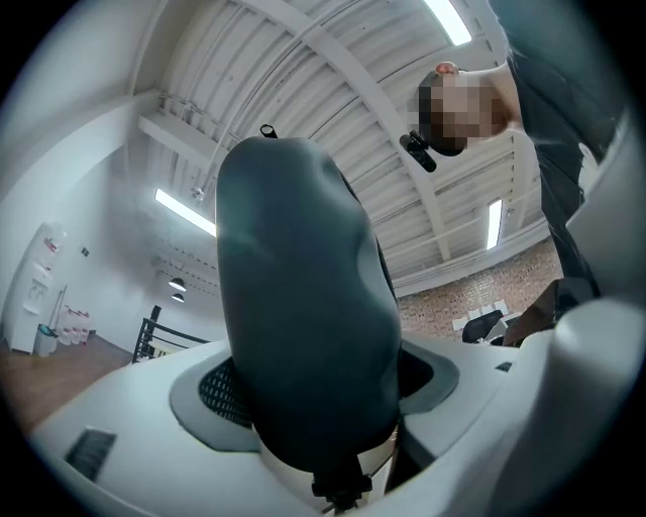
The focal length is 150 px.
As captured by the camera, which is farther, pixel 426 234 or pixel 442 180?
pixel 426 234

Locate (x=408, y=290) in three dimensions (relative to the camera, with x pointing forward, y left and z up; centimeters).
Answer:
(343.9, -216.9, -89.8)

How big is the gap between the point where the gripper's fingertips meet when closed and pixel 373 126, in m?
1.930

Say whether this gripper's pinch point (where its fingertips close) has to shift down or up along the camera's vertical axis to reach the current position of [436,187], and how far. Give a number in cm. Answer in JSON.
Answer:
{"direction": "up", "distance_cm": 102.5}

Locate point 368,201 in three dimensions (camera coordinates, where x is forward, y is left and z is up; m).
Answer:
(2.124, -0.702, 0.787)

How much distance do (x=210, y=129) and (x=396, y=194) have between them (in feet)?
8.529

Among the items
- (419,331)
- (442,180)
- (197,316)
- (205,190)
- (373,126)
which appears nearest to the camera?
(373,126)

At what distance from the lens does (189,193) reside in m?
2.009

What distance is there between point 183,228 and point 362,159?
341.7cm

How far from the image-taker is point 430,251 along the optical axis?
295.1cm

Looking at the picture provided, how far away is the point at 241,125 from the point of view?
51.12 inches

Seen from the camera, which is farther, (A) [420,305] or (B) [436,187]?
(A) [420,305]

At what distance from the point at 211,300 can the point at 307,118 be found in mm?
7190

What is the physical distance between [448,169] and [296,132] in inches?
78.85

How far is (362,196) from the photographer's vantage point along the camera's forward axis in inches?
81.27

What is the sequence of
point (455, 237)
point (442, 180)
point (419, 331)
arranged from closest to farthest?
point (442, 180), point (455, 237), point (419, 331)

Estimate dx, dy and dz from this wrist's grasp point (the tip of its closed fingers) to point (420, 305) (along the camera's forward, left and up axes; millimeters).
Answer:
(2994, -2319, -1149)

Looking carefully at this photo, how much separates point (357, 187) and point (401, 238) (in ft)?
4.721

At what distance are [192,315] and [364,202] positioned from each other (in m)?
7.110

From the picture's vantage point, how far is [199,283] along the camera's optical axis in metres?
5.139

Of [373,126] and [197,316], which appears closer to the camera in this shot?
[373,126]

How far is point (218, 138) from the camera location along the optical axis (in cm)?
138.5

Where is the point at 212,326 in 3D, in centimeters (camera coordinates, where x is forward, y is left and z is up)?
(517.3, 453.7, -301.5)

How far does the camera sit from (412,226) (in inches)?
96.36

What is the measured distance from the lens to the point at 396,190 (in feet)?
6.310

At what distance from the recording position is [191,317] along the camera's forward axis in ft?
15.313

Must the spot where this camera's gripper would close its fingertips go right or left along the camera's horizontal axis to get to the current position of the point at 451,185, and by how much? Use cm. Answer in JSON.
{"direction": "right", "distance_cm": 188.6}
